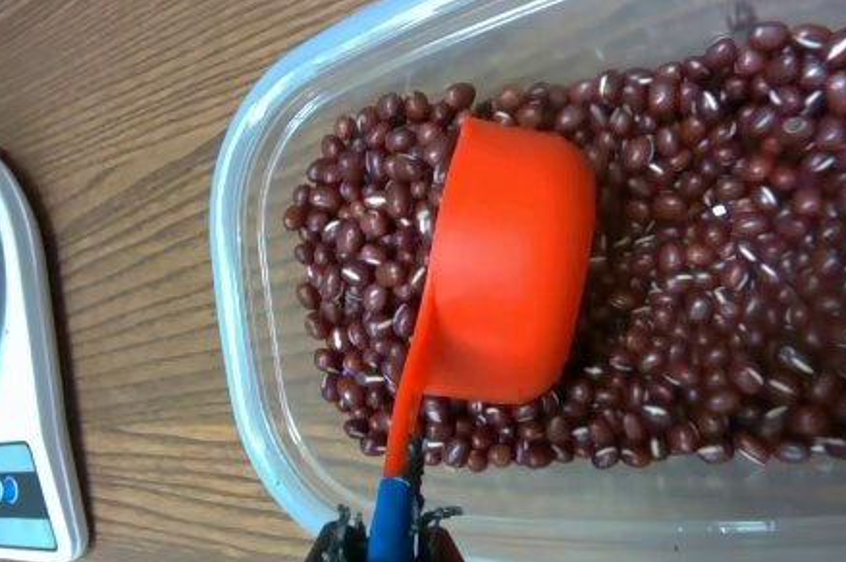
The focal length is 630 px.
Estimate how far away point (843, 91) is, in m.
0.12
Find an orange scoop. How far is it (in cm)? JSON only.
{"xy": [515, 218], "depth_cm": 11.6}
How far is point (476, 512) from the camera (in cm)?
20.2
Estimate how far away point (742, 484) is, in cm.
16.3
